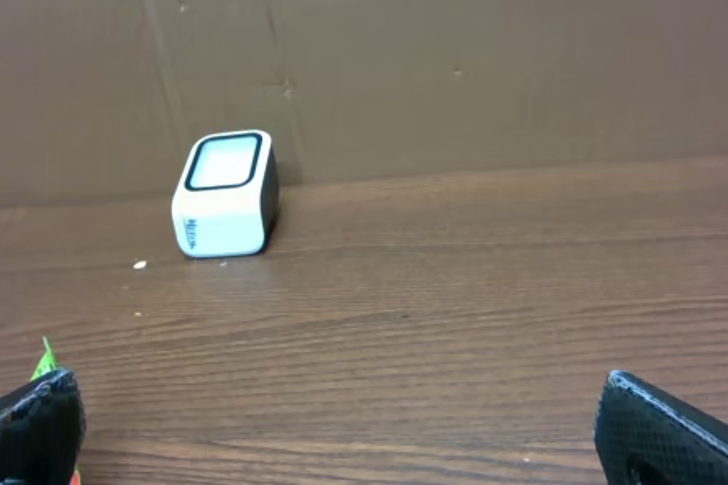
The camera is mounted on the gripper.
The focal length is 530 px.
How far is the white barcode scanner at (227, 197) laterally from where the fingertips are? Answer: My estimate is 10.5cm to the left.
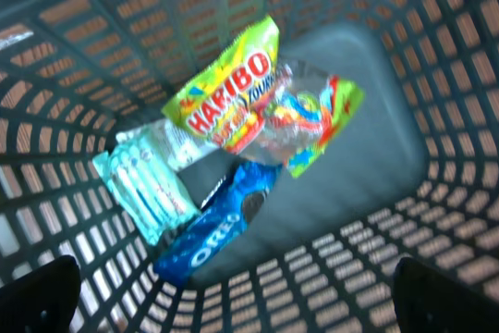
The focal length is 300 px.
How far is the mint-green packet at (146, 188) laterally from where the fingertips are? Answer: My estimate is 9.6cm to the left.
